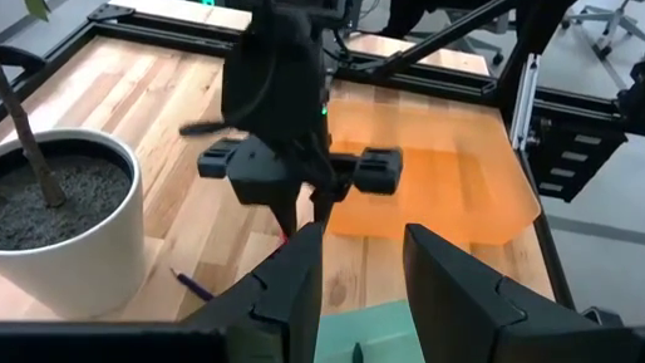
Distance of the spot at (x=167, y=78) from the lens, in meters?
It's roughly 0.657 m from the lens.
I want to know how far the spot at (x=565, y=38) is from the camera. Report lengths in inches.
Maybe 127.9 in.
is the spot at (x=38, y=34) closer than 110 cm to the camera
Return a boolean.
false
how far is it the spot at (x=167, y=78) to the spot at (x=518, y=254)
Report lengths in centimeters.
Roughly 57.9 cm.
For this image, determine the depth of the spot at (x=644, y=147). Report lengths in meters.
Roughly 2.259 m.
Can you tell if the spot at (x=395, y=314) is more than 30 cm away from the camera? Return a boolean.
true
